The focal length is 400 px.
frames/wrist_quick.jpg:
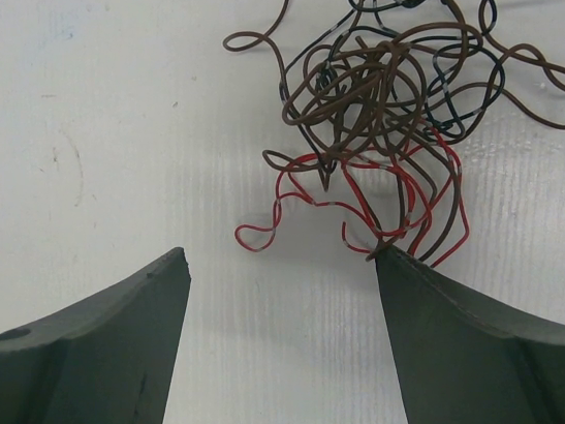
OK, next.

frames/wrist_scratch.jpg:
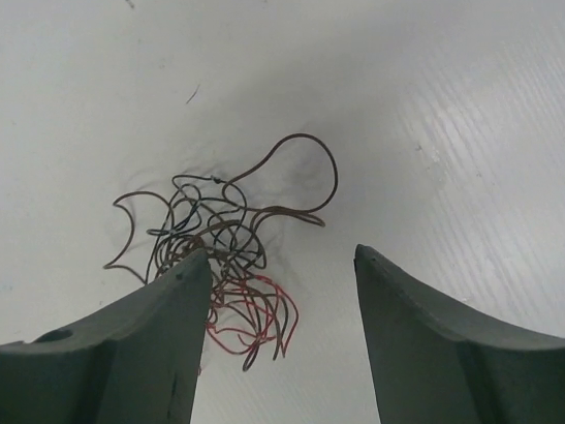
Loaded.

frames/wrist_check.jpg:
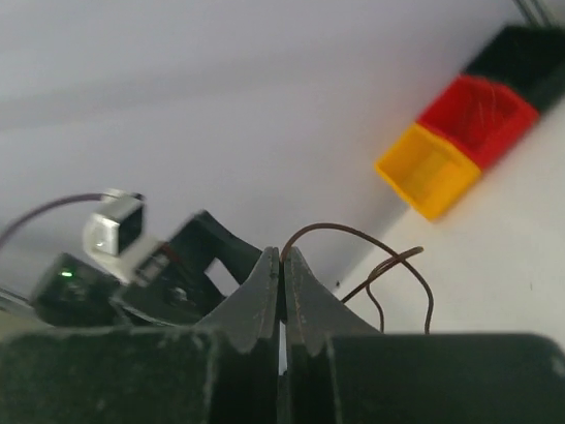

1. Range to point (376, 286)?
0.741 m.
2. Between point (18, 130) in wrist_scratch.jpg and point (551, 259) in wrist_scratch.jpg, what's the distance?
0.341 m.
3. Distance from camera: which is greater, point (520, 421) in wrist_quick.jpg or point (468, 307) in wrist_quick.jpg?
Point (468, 307) in wrist_quick.jpg.
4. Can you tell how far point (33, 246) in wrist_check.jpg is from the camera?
0.721 m.
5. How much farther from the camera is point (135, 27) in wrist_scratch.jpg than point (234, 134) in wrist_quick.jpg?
0.041 m.
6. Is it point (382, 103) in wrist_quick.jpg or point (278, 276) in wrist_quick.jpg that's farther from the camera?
Point (278, 276) in wrist_quick.jpg.
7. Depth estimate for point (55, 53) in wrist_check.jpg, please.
0.612 m.
